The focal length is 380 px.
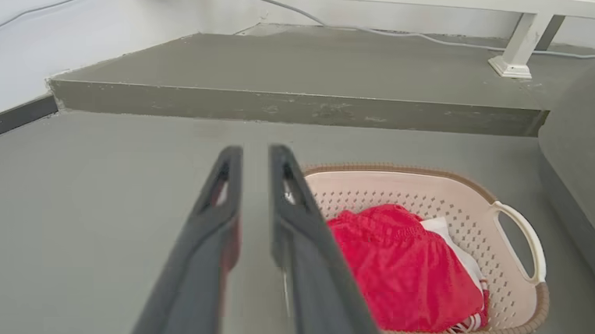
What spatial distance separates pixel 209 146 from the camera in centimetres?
73.4

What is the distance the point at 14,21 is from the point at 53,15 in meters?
0.068

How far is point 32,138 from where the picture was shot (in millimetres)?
682

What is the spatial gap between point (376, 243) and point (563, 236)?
0.354 metres

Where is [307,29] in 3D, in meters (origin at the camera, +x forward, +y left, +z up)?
(0.992, -0.026, 0.361)

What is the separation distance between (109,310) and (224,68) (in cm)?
52.0

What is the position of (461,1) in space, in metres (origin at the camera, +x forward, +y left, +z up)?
(0.784, -0.326, 0.333)

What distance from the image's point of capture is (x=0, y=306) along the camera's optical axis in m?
0.469

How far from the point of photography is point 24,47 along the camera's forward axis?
621mm

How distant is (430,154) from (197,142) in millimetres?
461

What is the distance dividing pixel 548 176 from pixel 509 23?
1.861 feet

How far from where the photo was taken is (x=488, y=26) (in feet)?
3.464

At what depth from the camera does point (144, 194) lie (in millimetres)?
635

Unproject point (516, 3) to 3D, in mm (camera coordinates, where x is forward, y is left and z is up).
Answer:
(806, -443, 334)

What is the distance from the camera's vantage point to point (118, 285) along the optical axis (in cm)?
52.1

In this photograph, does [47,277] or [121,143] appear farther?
[121,143]

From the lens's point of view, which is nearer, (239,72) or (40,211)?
(40,211)

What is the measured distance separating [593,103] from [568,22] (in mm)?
611

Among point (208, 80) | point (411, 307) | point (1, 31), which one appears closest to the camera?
point (411, 307)

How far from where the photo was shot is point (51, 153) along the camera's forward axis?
0.662m

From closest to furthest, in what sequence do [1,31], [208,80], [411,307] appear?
[411,307], [1,31], [208,80]

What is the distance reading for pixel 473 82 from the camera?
882mm
